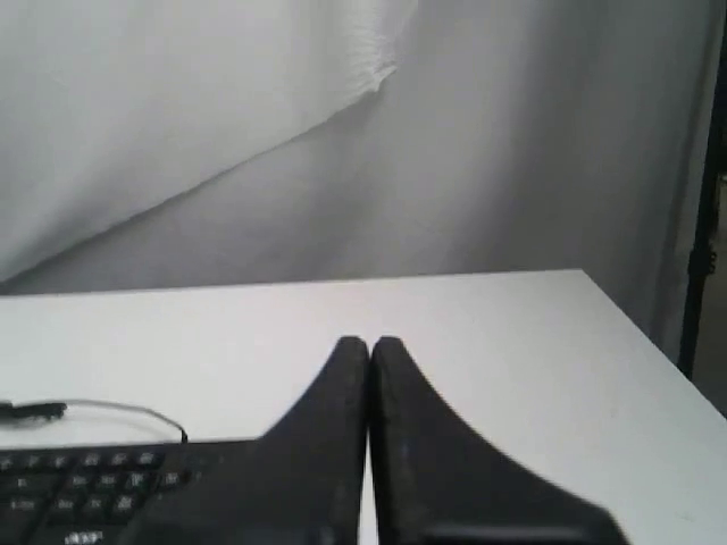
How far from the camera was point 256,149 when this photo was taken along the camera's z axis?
2.776 feet

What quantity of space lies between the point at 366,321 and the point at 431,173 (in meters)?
0.34

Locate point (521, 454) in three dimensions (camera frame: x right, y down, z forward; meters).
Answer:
(0.117, 0.151, 0.415)

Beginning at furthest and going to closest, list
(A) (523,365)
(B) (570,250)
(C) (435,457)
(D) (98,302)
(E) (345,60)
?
1. (B) (570,250)
2. (E) (345,60)
3. (D) (98,302)
4. (A) (523,365)
5. (C) (435,457)

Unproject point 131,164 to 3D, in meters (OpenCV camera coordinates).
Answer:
(-0.349, -0.129, 0.849)

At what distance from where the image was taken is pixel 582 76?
0.82 m

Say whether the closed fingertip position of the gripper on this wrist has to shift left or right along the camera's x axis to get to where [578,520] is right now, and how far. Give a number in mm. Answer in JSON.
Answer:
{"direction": "right", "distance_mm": 19}

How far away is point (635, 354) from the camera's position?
1.733 ft

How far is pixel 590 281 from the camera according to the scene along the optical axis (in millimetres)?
678

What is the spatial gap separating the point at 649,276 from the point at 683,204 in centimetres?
12.9

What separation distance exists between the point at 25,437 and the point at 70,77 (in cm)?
53.7

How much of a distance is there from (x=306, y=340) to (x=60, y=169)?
0.52 metres

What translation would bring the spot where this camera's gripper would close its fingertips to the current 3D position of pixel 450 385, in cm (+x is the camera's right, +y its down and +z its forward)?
(7.6, 8.7, 37.6)

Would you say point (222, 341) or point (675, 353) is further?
point (675, 353)

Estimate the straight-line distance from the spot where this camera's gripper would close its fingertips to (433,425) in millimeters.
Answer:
42

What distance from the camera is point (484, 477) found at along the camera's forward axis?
6.5 cm

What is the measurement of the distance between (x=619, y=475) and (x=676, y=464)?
1.72 inches

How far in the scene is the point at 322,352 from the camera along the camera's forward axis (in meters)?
0.55

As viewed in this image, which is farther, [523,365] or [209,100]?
[209,100]

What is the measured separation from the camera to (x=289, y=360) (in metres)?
0.55

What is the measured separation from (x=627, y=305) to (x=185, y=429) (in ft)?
2.59

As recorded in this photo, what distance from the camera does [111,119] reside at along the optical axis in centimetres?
82.3

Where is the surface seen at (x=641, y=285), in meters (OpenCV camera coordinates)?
(0.472, 0.061, 0.958)

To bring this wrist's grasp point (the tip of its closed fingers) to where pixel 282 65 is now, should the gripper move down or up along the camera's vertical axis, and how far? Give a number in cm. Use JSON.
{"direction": "up", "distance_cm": 29.6}

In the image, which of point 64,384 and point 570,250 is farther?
point 570,250

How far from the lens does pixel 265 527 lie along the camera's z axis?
50 mm

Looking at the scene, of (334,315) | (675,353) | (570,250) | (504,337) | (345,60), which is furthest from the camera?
(675,353)
